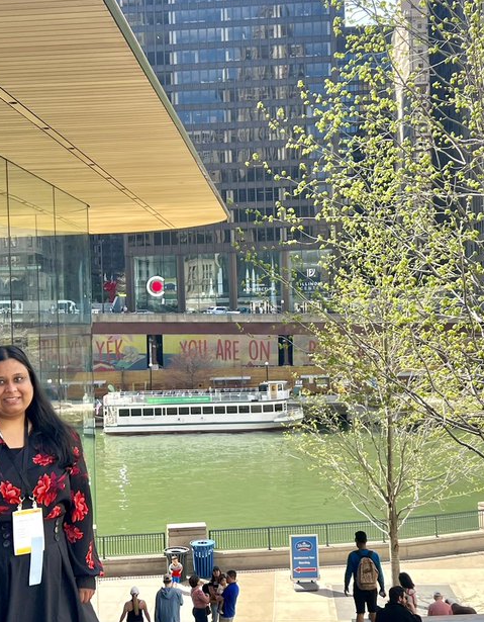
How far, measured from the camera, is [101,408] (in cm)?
5546

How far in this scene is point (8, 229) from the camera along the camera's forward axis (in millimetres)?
12650

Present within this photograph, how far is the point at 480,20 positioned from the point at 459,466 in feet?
49.7

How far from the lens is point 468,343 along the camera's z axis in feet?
26.8

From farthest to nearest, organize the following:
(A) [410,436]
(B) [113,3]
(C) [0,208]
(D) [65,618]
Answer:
1. (A) [410,436]
2. (C) [0,208]
3. (B) [113,3]
4. (D) [65,618]

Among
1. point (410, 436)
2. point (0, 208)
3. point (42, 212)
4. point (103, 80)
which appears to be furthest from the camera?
point (410, 436)

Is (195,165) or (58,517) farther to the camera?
(195,165)

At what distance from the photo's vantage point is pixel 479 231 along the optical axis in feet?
28.7

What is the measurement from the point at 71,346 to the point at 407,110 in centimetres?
931

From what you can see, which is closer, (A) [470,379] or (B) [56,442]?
(B) [56,442]

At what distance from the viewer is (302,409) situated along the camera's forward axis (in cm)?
4423

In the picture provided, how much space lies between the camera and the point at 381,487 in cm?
2032

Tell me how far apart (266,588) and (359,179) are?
12.3 metres

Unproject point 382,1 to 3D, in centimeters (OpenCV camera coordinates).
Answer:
(119, -263, 833)

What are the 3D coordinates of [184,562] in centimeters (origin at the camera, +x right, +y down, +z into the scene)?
(-117, 508, 2022)

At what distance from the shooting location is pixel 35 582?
3.50 m

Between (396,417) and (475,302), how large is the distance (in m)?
9.04

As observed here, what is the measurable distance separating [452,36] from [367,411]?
39.6 ft

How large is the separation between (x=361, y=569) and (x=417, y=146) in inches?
254

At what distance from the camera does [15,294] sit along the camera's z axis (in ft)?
42.0

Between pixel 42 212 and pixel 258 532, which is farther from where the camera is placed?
pixel 258 532

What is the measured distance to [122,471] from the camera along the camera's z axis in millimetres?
39559

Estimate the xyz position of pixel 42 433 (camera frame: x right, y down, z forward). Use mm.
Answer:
(-747, 457, 3713)
